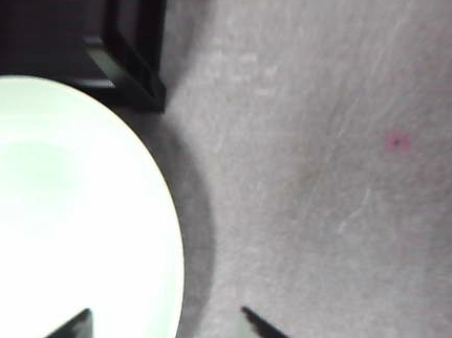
<question>The green plate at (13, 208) left of the gripper?</question>
<answer>yes</answer>
<question>Going 0.3 meters along the direction the fingers point: short of the green plate still?</question>
<answer>no</answer>
